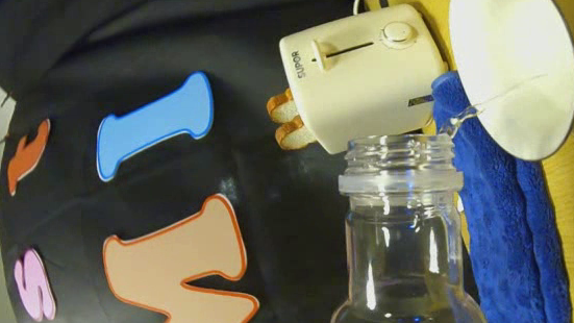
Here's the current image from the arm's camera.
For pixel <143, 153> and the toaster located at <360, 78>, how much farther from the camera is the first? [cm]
29 centimetres.
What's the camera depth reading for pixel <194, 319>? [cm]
48 centimetres.
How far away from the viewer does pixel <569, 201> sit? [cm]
16 centimetres.
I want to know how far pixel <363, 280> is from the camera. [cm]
9 centimetres.
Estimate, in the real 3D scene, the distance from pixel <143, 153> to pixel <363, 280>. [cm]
58 centimetres.
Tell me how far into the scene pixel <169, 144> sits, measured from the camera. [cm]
58 centimetres.
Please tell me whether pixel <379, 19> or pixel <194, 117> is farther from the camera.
Pixel <194, 117>.
